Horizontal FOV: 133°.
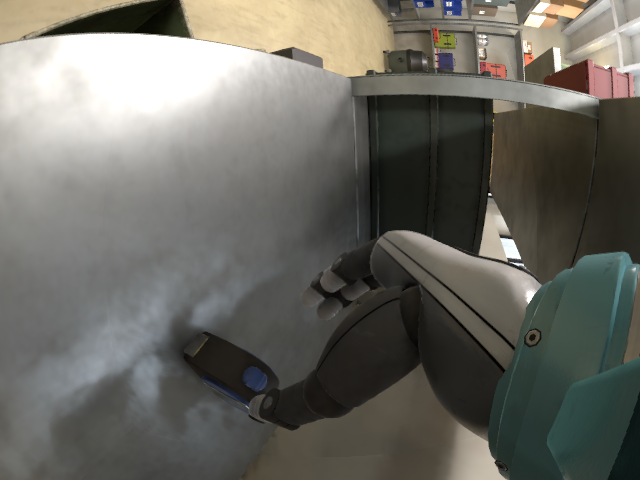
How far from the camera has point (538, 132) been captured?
57.3 cm

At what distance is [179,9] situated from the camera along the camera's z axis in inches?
18.08

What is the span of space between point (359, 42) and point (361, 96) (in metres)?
2.657

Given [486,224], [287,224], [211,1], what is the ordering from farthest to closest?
1. [486,224]
2. [211,1]
3. [287,224]

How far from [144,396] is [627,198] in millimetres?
573

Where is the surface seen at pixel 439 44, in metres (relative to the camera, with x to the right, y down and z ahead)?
(1.959, -3.205, 3.449)

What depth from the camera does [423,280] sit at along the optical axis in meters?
0.082

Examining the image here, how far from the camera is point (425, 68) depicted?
316.6 cm

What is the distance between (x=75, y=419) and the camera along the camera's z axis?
0.099m

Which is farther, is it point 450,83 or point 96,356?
point 450,83

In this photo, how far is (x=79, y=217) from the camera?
0.364 ft

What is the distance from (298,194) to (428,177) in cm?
33.3

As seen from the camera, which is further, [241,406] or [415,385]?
[415,385]

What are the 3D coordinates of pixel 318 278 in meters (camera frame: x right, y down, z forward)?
(-0.001, 0.027, 0.190)

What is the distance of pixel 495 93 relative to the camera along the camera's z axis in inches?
13.35

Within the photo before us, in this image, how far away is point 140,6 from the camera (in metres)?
0.375

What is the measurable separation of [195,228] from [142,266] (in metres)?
0.052

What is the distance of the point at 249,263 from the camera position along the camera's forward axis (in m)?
0.259

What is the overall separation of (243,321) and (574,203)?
605mm

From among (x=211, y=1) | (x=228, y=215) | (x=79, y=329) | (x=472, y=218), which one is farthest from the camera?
(x=211, y=1)

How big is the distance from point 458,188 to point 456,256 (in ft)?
1.659

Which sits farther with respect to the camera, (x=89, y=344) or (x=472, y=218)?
(x=472, y=218)

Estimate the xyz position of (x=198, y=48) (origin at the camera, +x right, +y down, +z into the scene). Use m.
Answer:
(-0.091, -0.144, 0.159)
